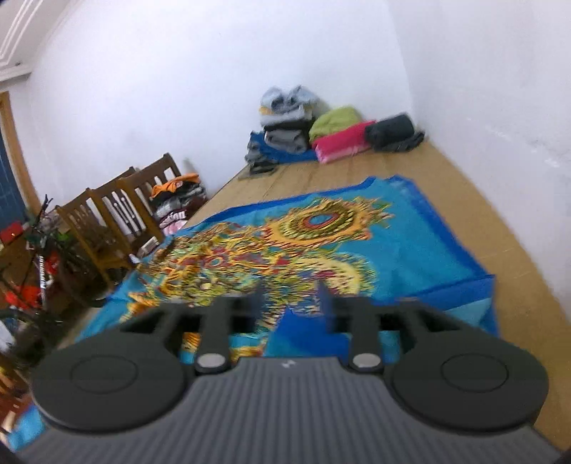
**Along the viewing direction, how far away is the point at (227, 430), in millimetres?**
40 mm.

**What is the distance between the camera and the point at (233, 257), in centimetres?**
52.5 cm.

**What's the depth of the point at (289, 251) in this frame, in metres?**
0.488 m.

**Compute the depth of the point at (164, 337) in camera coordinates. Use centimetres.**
6.8 cm.

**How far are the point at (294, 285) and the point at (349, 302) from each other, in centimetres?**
30.4 cm.

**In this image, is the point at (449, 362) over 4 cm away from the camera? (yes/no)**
Yes.

